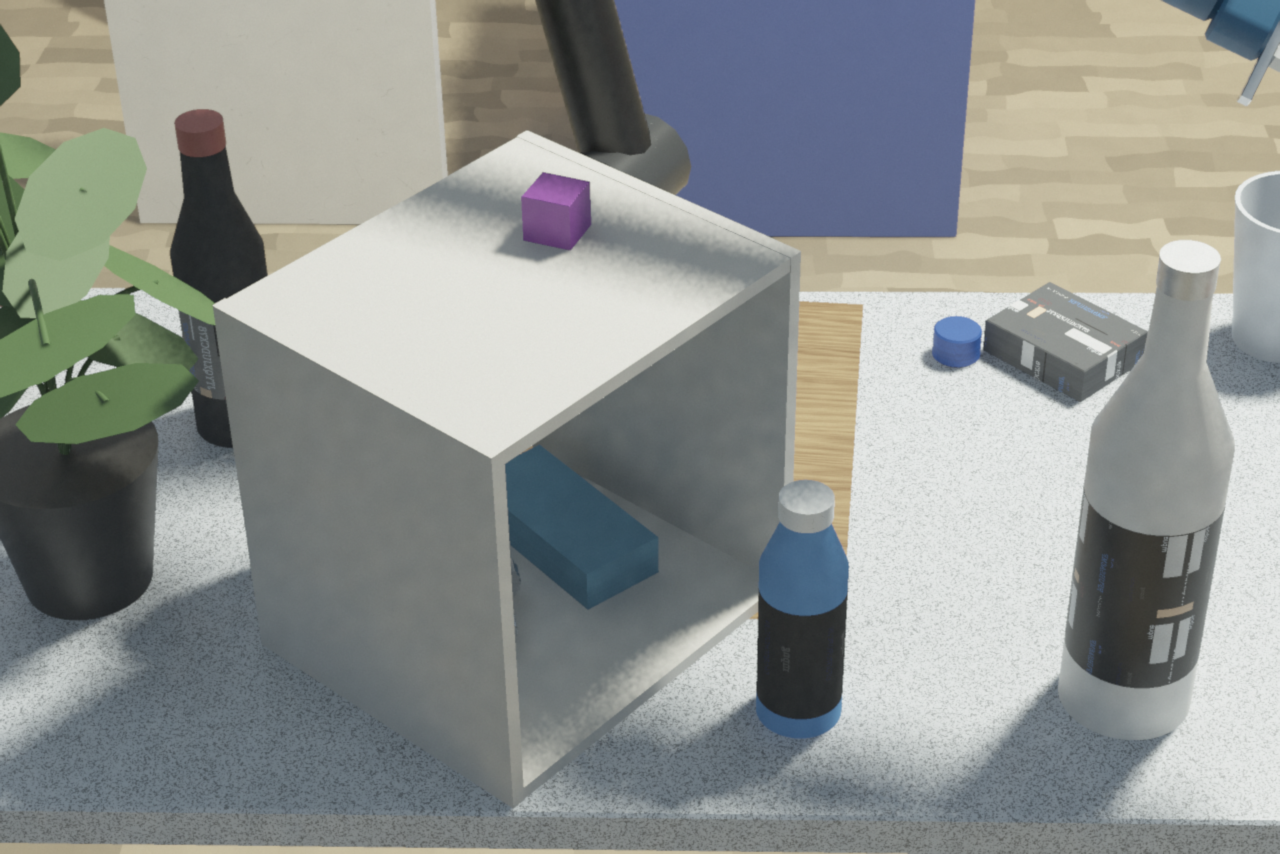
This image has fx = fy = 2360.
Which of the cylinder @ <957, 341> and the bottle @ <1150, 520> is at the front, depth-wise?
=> Should be the bottle.
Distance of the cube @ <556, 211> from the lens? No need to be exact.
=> 1.3 metres from the camera.
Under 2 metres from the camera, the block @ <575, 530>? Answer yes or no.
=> Yes
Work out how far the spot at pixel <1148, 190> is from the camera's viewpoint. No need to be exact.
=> Approximately 3.3 metres.
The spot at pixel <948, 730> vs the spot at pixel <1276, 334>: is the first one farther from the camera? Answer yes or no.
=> No
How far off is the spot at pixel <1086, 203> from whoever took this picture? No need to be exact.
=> It's roughly 3.3 metres from the lens.
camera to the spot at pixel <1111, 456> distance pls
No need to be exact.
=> 1.2 metres.
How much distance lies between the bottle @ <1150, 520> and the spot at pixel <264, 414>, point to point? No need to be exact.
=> My estimate is 0.5 metres.
